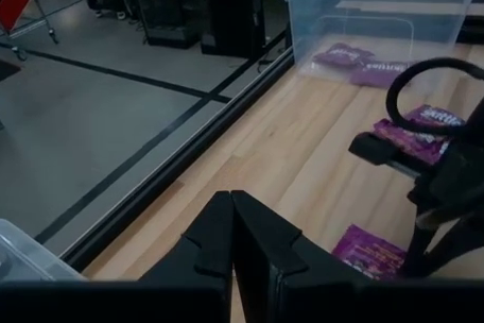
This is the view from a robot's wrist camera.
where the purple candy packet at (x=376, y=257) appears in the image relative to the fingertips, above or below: Below
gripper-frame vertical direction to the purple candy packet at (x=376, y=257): Down
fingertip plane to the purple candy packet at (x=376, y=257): 165 millimetres
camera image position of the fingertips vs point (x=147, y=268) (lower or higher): Higher
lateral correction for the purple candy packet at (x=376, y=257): Right
